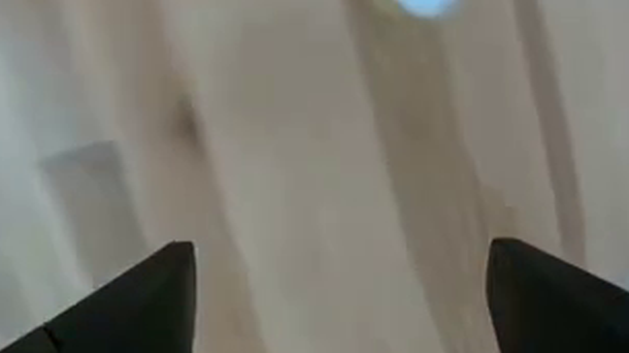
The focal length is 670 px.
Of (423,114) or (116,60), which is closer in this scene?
(116,60)

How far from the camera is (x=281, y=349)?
366mm

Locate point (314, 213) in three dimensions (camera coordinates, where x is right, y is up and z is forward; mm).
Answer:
(-1, -19, 356)

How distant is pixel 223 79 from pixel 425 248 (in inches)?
5.66

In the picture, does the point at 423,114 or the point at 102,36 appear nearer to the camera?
the point at 102,36

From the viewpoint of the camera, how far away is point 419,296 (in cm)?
37.7

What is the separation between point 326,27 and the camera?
0.339 metres

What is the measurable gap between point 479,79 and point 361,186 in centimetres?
8.5

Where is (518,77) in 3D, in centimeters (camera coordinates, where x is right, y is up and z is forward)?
(11.0, 5.4, 36.6)

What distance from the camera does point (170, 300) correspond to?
85mm

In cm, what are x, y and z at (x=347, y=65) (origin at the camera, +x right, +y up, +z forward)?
(1.6, 5.8, 34.5)

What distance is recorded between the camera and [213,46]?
1.081 feet

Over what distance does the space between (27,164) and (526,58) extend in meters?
0.265

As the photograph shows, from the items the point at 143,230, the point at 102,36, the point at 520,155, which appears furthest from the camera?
the point at 520,155

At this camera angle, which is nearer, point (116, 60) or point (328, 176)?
point (116, 60)

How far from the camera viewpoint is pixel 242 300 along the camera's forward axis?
0.357 m

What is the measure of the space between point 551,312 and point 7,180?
29.7 cm

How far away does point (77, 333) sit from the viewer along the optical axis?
2.82 inches

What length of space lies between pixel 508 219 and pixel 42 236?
0.250 m

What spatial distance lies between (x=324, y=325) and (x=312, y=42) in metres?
0.152

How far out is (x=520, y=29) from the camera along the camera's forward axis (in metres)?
0.361

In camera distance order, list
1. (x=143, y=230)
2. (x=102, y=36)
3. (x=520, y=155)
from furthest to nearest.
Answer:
(x=520, y=155)
(x=143, y=230)
(x=102, y=36)

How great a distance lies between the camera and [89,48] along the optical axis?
31.8cm
